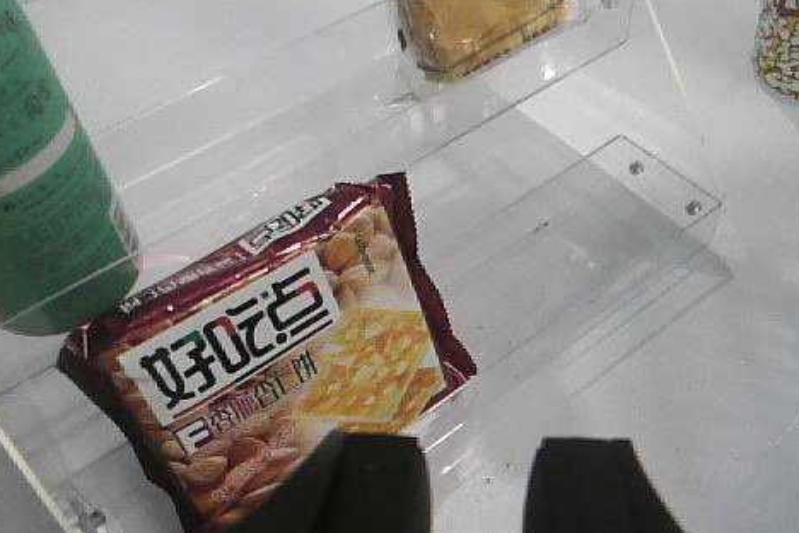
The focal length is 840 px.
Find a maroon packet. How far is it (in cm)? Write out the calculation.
Pixel: (304, 330)
Edges: (129, 441), (424, 272)
Span in pixels = √((424 − 129)² + (441 − 272)²) = 340 px
Physical span ≈ 13.5 cm
Distance = focal length × physical span / span in pixels = 840 × 13.5 / 340 = 33.4 cm
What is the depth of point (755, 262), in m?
0.474
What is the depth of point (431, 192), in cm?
52.1
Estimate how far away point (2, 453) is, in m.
0.416
